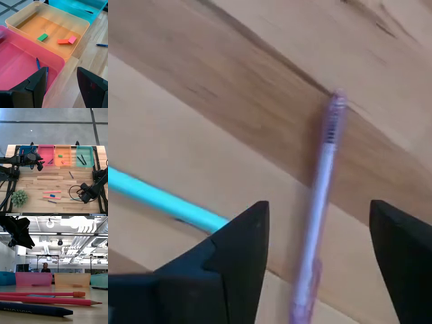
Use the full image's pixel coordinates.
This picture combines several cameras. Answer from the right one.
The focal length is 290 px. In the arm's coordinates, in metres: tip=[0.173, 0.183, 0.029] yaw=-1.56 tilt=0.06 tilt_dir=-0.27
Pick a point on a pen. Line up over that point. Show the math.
Pen: pixel (317, 198)
Where the gripper would land: (314, 175)
Offset right in the picture ~ 0.002 m
Offset up in the picture ~ -0.013 m
Picture right, in the arm's axes = (cos(yaw), sin(yaw)) = (cos(-1.56), sin(-1.56)) = (0.011, -1.000)
Picture up, in the arm's axes = (-sin(yaw), cos(yaw)) = (1.000, 0.011)
Move = offset right * picture right + offset up * picture up = 0.002 * (0.011, -1.000) + (-0.013) * (1.000, 0.011) = (-0.013, -0.002) m
Target = tip + move = (0.173, 0.183) + (-0.013, -0.002) = (0.160, 0.181) m
Distance to move = sqrt((-0.013)**2 + (-0.002)**2) = 0.013 m
Lined up already (within 0.02 m)? 0.013 < 0.02, so yes
